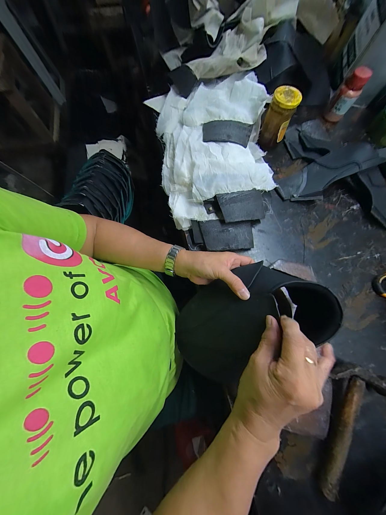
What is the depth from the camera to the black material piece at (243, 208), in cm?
35.8
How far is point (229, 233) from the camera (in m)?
0.35
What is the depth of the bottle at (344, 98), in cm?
43.3
